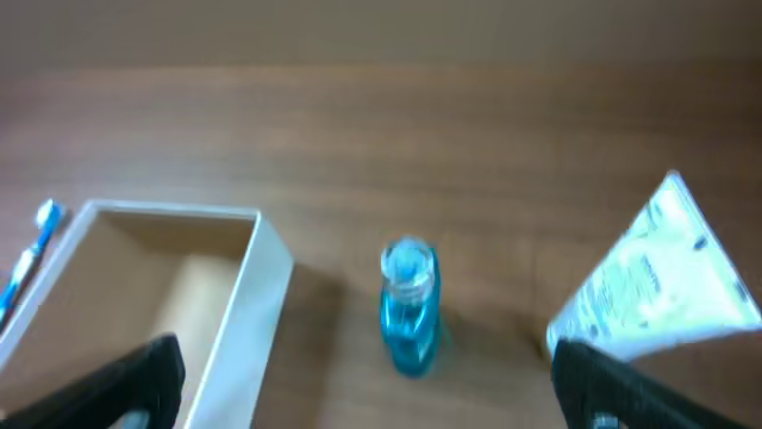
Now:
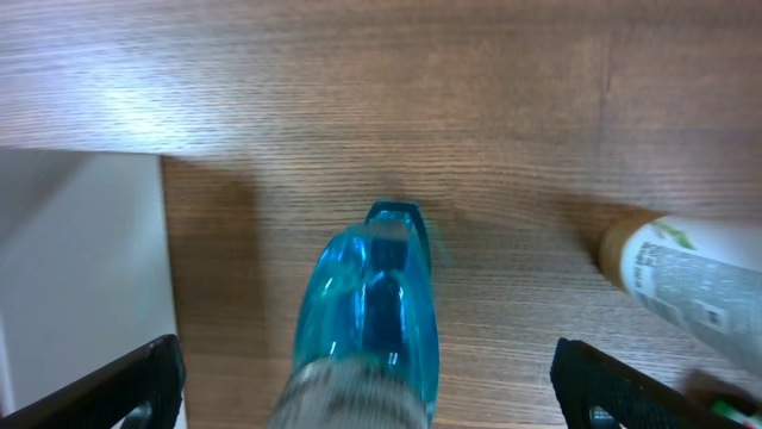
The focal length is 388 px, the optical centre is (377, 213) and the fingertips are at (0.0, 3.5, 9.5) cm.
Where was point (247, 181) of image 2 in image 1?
[338, 285]
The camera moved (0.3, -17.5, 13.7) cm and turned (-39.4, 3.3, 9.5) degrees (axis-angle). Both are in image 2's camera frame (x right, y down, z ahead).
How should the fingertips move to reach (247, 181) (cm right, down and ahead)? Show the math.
Match in image 1: (338, 285)
Lens distortion: small
Corrected for the turn = (338, 285) rotated by (39.4, -3.3, -9.5) degrees = (298, 9)
Shift in y = 9 − 181 = -172 px
Pixels from centre = 9 − 213 = -204 px
Depth = (focal length × move down − pixels from centre × move ahead) ÷ shift = (388 × (-17.5) − (-204) × 13.7) ÷ (-172) = (-6790 − (-2794.8)) ÷ (-172) = -3995.2 ÷ (-172) = 23.2 cm
Right of the camera = (x − centre x) × depth ÷ focal length = (247 − 377) × 23.2 ÷ 388 = -7.8 cm
Down from the camera = (y − centre y) × depth ÷ focal length = (181 − 213) × 23.2 ÷ 388 = -1.9 cm
From the fingertips = (right, down, depth) − fingertips = (-7.8, -1.9, 23.2) − (0.0, 3.5, 9.5) = (-7.8, -5.4, 13.7) cm
Would closing now pinch that exact spot? no
